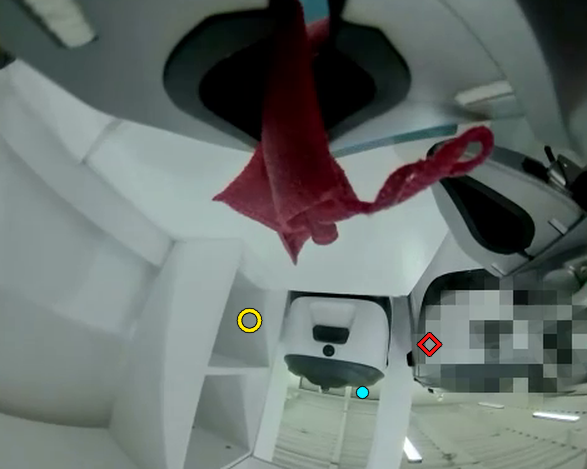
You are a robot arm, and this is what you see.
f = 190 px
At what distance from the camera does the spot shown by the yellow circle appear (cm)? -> 52.4
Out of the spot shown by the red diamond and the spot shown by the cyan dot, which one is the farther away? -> spot shown by the cyan dot
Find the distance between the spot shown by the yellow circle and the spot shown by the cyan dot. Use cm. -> 565.6
